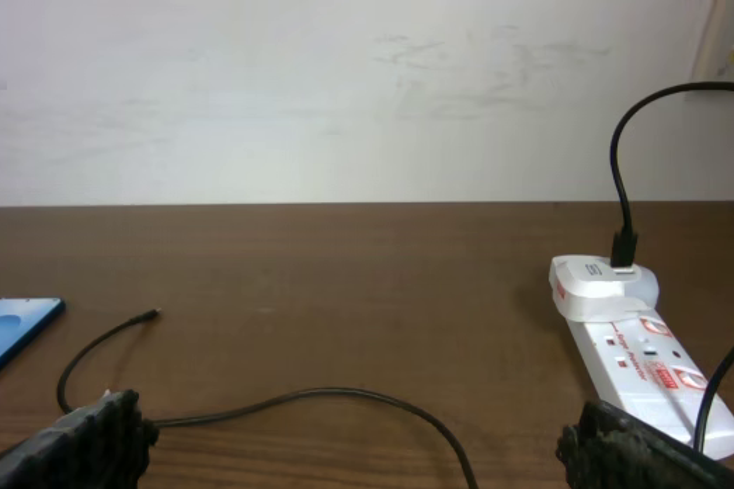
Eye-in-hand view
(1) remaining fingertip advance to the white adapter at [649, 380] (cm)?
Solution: About 16.0cm
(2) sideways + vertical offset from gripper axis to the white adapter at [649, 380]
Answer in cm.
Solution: 18.4cm to the right / 12.5cm down
